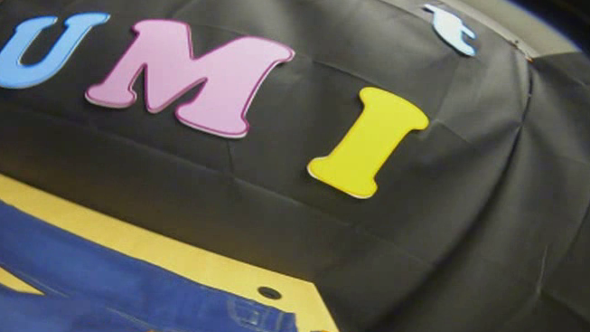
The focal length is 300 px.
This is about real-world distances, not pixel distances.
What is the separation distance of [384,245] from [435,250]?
0.188m

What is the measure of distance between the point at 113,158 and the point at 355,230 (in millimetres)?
632

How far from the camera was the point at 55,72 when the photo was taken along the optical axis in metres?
0.510

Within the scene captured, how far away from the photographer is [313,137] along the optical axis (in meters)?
0.673

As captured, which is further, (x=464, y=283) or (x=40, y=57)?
(x=464, y=283)

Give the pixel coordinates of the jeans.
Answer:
(15, 300)

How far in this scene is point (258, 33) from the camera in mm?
621

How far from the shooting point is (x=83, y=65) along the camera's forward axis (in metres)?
0.530

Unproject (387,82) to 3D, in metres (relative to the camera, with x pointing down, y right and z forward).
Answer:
(-0.251, 0.243, 0.699)

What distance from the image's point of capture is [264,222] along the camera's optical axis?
2.216 feet

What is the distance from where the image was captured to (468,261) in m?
0.717

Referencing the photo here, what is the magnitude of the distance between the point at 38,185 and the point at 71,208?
0.149m

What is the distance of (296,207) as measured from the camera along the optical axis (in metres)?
0.685

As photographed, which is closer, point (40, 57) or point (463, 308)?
point (40, 57)

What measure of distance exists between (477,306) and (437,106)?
687mm

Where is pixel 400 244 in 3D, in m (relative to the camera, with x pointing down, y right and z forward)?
(0.231, 0.305, 0.748)

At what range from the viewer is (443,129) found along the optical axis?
73.7 centimetres
